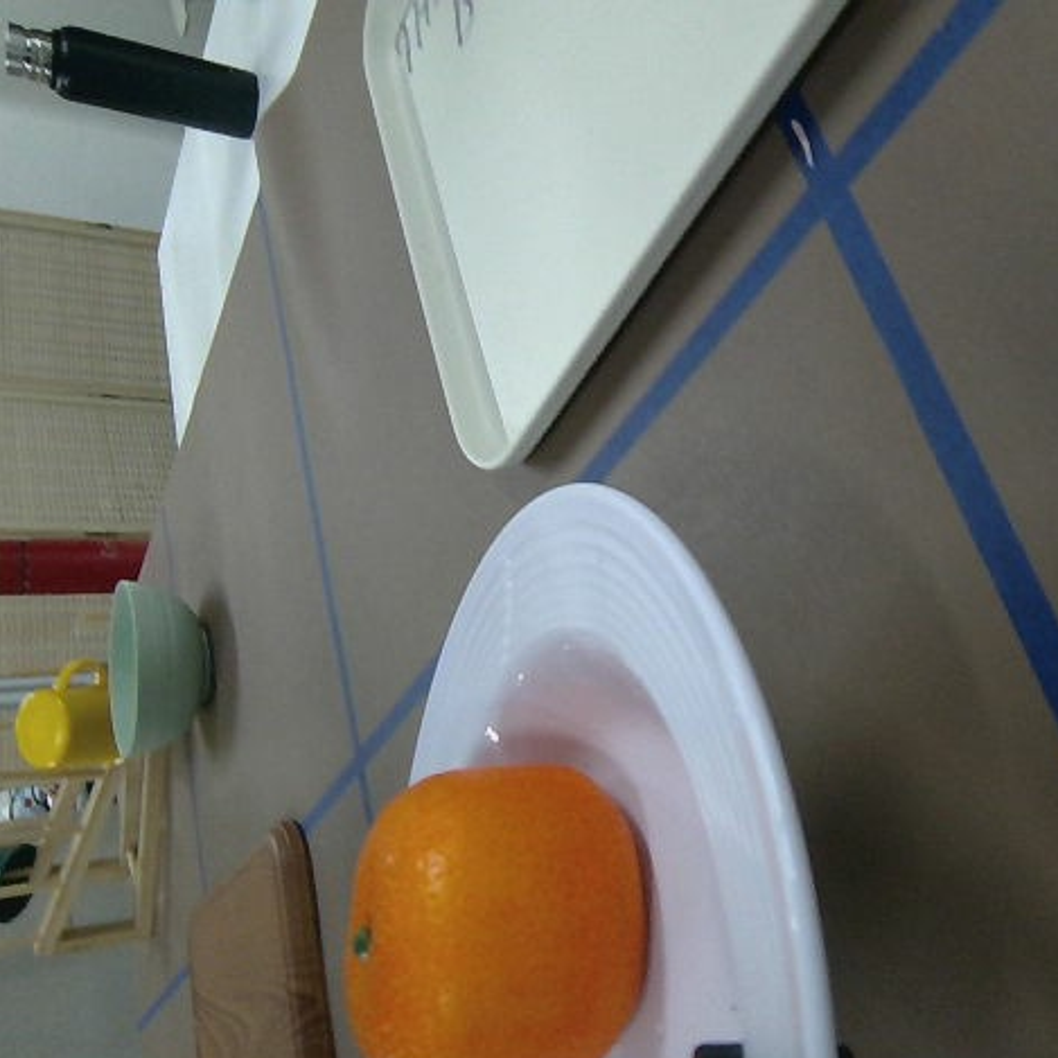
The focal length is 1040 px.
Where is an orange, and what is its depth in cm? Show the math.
Pixel: (495, 953)
Edge pixels: (350, 923), (646, 923)
Apparent size = 646 - 350 = 296 px
True size ≈ 6.0 cm
Distance = focal length · true size / apparent size = 1040 · 6.0 / 296 = 21.1 cm
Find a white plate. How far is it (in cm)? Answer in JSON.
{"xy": [596, 659], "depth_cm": 22.0}
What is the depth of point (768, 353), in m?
0.278
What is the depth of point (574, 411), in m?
0.362
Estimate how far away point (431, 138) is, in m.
0.458
